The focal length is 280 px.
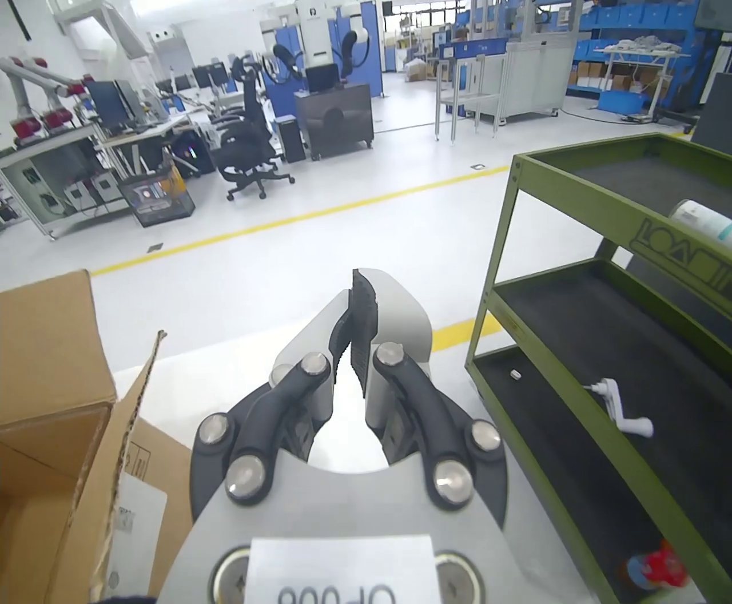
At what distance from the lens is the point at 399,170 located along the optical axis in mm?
2619

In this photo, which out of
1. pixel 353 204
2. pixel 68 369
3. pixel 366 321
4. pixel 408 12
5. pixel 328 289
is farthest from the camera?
pixel 408 12

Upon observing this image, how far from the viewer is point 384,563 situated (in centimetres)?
4.7

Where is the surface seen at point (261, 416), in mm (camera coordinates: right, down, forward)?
(-24, 33, 71)

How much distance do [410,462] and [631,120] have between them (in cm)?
491.7

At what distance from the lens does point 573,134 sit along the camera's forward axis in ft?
9.134

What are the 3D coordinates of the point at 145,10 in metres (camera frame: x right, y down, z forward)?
(-3.208, -4.335, 3.749)

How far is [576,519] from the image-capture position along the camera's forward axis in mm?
557

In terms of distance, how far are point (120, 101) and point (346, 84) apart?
2.187 m

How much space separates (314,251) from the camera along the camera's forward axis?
180.9cm

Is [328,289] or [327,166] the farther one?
[327,166]

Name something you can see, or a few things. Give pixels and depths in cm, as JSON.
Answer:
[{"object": "green shelf cart", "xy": [629, 321], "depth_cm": 58.8}]

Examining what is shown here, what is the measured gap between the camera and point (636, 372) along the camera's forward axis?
504 millimetres

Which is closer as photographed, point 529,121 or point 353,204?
point 353,204

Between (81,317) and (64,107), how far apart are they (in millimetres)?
4079

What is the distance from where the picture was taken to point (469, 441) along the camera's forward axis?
68mm

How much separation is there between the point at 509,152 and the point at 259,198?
8.098ft

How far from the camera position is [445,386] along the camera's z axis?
3.311 feet
